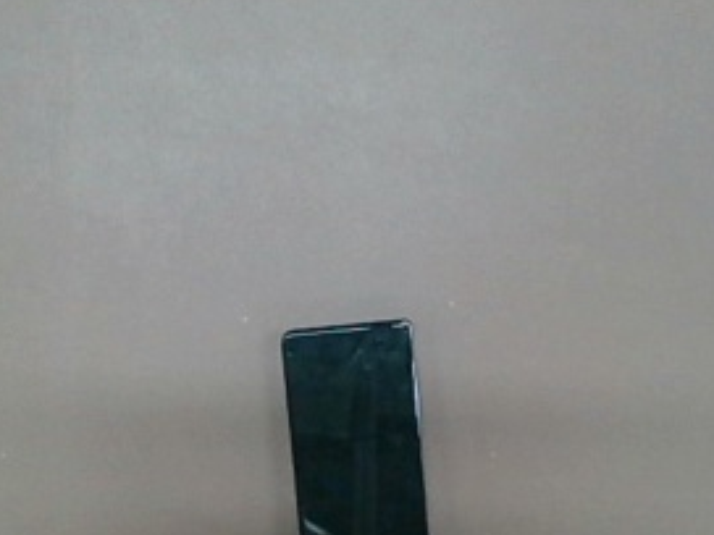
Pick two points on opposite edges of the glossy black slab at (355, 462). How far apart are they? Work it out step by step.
Actual size ~ 6.9 cm
Edge pixels: (295, 468), (421, 457)
Apparent size = sqrt((421 - 295)**2 + (468 - 457)**2) = 126 px
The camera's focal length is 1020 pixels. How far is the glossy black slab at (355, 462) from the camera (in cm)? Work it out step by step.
Depth = focal length * actual size / apparent size = 1020 * 6.9 / 126 = 55.9 cm
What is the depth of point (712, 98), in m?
0.540
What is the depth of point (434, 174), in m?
0.548
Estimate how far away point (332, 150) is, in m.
0.547
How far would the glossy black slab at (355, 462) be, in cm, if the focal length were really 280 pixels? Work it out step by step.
Depth = focal length * actual size / apparent size = 280 * 6.9 / 126 = 15.3 cm
